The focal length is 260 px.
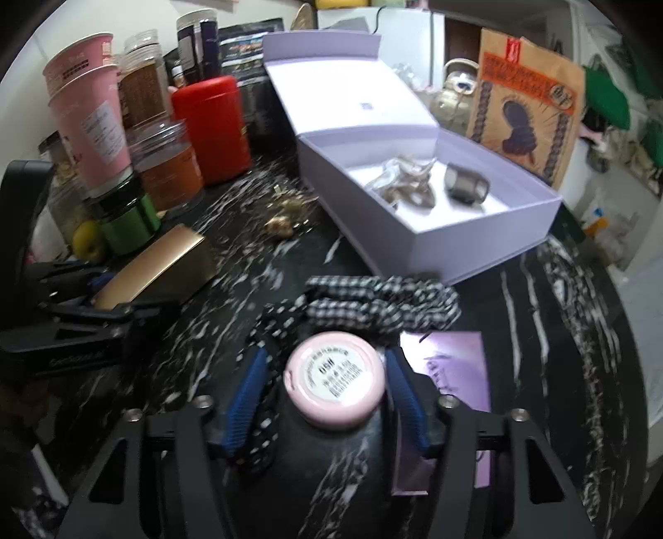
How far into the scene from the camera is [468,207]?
0.803ft

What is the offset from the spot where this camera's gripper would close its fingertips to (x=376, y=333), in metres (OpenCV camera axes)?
(0.029, -0.006, 0.021)

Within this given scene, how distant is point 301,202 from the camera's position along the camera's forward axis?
215 mm

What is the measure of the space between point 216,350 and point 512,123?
16.03 inches

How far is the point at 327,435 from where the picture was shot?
4.44 inches

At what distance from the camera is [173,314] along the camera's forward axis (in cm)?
15.9

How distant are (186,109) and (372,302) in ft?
1.032

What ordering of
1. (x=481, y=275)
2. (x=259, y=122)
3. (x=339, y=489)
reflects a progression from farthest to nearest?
(x=259, y=122) > (x=481, y=275) > (x=339, y=489)

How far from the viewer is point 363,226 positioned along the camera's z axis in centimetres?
18.2

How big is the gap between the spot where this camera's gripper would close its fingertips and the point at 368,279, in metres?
0.049

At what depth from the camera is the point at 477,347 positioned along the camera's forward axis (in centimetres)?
12.2

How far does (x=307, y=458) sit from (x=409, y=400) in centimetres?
6.3

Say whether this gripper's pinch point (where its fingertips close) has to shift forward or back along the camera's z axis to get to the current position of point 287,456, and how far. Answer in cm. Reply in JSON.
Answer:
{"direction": "back", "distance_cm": 2.4}

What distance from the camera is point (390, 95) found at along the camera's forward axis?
30.6 cm

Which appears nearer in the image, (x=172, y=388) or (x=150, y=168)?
(x=172, y=388)

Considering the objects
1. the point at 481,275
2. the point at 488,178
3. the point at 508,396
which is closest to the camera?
the point at 508,396

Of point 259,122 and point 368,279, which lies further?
point 259,122

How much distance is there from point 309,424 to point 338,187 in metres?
0.176

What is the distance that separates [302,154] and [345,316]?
216 millimetres

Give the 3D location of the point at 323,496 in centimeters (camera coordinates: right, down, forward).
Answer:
(-0.2, 10.1, 9.0)

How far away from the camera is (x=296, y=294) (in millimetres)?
177

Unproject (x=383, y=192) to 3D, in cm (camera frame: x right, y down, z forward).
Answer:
(5.4, -8.6, 22.7)

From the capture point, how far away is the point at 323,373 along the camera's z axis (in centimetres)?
11.0

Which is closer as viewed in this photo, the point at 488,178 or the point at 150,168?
the point at 150,168

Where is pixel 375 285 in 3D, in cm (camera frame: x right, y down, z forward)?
(2.8, 0.1, 14.5)

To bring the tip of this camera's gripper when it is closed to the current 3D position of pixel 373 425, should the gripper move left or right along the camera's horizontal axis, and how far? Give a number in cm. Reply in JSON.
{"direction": "right", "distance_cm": 2.3}
